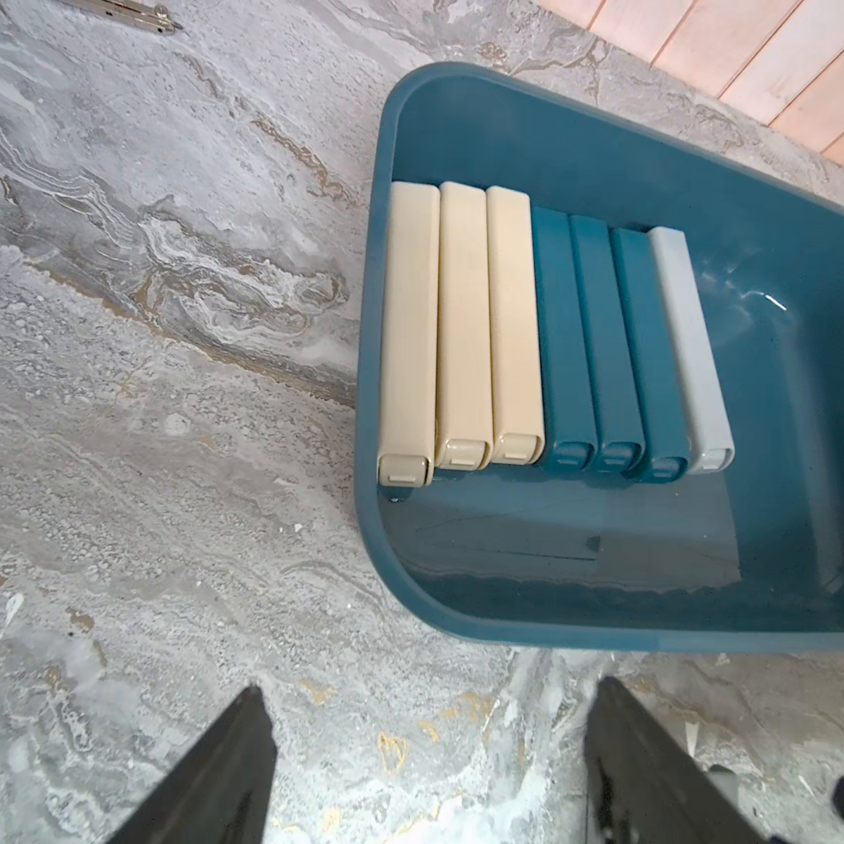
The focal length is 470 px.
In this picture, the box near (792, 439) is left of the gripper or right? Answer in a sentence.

I'm going with right.

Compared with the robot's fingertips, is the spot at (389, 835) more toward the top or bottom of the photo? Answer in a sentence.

The spot at (389, 835) is closer to the bottom edge than the robot's fingertips.

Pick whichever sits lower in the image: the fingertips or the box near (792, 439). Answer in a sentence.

The fingertips are lower in the image.

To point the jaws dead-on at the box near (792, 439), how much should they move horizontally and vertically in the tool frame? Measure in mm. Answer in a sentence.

It's 245 mm to the right and 63 mm down.

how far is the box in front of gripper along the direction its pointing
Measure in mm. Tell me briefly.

About 223 mm.

